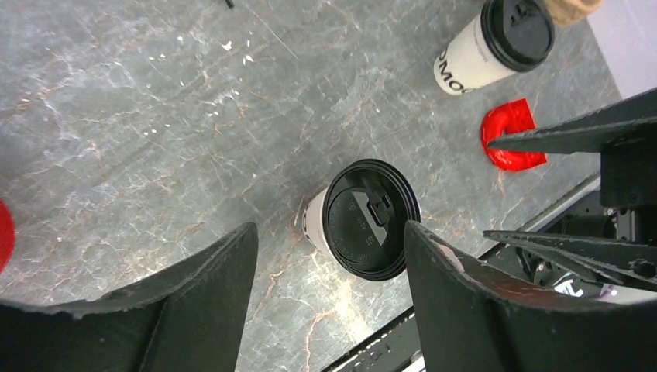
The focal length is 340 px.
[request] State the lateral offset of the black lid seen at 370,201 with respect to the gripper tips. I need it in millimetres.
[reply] 32 millimeters to the right
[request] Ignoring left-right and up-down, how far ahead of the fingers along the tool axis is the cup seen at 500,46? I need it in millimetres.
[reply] 245 millimeters
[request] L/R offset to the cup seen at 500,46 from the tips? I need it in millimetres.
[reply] 175 millimeters to the right
